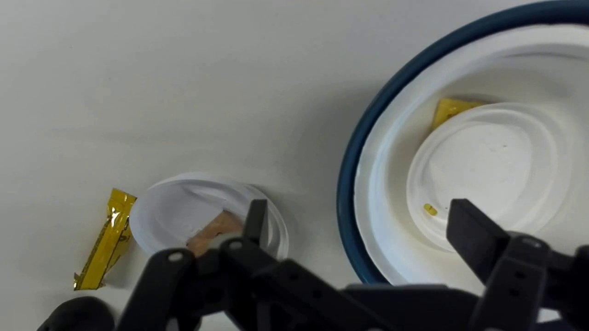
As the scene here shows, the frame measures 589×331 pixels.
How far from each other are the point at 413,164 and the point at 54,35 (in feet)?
0.846

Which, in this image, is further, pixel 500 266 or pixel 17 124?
pixel 17 124

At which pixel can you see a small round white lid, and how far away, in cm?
(483, 161), 21.1 cm

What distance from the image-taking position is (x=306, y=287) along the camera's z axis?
0.286ft

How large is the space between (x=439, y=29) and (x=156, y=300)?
20.3cm

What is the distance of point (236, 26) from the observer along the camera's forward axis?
0.709 ft

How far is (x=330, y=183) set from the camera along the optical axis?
243 mm

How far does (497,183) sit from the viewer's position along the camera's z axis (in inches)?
8.46

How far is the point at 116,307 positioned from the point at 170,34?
0.824 ft

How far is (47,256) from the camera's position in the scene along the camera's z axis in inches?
12.00

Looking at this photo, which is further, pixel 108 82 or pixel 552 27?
pixel 108 82

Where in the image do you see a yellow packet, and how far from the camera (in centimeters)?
[106,244], 27.3 centimeters

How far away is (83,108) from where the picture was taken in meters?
0.250

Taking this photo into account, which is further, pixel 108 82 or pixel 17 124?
pixel 17 124

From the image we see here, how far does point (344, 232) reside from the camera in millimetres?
181

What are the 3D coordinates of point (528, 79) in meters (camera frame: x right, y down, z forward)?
(0.118, -0.045, 0.173)

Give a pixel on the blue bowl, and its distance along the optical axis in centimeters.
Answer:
(349,184), 17.6 centimeters

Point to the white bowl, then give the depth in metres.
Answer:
(380, 184), 0.190 metres

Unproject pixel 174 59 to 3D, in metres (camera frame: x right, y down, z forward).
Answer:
(-0.083, -0.073, 0.229)

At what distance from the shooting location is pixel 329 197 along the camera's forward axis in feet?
0.808

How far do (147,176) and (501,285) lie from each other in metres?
0.244
